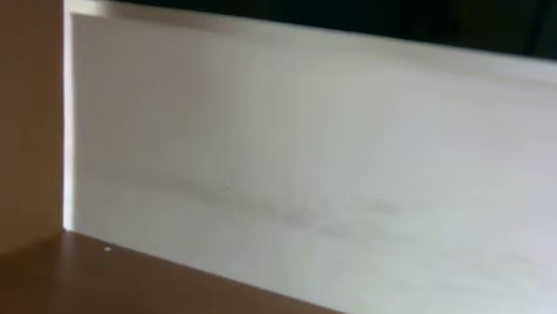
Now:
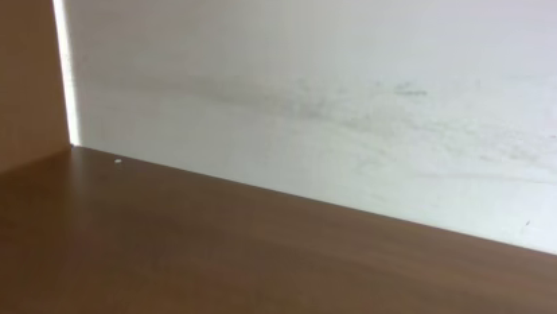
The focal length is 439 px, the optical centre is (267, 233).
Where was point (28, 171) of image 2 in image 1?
[20, 256]
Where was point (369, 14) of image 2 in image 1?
[350, 138]
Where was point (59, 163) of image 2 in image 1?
[51, 248]
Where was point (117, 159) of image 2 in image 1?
[107, 247]
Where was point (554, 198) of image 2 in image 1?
[518, 312]
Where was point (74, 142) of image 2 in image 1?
[67, 226]
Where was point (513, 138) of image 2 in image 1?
[478, 255]
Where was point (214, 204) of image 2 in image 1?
[198, 299]
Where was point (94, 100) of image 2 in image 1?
[91, 190]
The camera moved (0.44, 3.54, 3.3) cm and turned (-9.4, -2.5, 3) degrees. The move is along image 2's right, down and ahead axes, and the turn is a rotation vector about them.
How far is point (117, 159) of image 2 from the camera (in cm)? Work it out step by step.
In image 1: (107, 247)
Lens distortion: small
Corrected for the turn = (107, 247) rotated by (9.4, 2.5, -3) degrees = (126, 183)
Shift in y = 183 - 159 = 24 px
Pixels from centre = 183 - 233 = -50 px
Depth = (focal length * move down - pixels from centre * move ahead) / shift = (439 * 3.54 - (-50) * 3.3) / 24 = (1554.06 - (-165)) / 24 = 1719.06 / 24 = 71.6 cm
